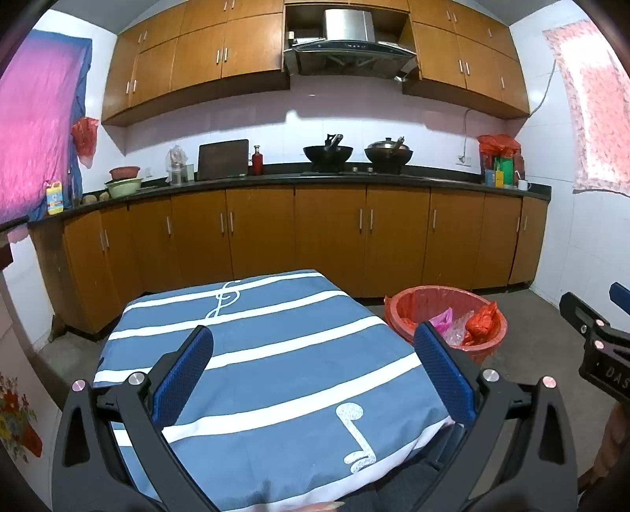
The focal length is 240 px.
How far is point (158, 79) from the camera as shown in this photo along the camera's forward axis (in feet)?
3.768

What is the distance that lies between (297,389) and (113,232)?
1521 millimetres

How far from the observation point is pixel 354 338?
1.358ft

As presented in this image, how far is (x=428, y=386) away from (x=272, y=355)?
0.249 meters

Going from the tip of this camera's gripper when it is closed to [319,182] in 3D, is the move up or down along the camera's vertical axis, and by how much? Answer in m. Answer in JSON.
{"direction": "up", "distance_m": 0.415}

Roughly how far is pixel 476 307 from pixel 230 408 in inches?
23.35

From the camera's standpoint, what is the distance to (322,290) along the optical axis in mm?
587

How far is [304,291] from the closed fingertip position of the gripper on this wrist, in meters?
0.461

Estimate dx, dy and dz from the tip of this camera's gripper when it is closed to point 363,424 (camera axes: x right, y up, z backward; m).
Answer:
(0.060, -0.172, -0.110)

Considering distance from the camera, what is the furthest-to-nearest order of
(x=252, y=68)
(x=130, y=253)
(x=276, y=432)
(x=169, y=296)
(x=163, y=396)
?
(x=130, y=253), (x=252, y=68), (x=169, y=296), (x=276, y=432), (x=163, y=396)

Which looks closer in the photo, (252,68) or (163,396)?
(163,396)

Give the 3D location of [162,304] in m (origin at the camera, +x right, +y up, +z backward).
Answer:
(-0.378, -0.121, -0.511)

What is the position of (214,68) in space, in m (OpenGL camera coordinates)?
(-0.673, 1.254, -1.157)

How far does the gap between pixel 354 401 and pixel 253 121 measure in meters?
1.896

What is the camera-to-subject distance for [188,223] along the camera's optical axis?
129.6 centimetres

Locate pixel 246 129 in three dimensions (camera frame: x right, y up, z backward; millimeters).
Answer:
(-527, 973, -1642)

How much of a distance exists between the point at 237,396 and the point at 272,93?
1.938 metres

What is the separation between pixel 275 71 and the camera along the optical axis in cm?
119.5

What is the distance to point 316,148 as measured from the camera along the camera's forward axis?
1.331 m

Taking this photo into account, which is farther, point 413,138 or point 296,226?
point 413,138

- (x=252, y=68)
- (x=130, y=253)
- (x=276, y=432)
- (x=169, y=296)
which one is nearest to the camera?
(x=276, y=432)

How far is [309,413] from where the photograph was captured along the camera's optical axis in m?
0.261

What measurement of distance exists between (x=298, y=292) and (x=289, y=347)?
0.203 metres

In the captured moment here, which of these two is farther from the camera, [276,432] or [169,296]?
[169,296]

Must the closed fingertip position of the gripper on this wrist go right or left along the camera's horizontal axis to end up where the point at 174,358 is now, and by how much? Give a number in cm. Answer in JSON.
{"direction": "left", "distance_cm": 5.6}

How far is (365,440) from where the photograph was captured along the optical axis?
0.218 m

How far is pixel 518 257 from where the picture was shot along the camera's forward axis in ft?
4.355
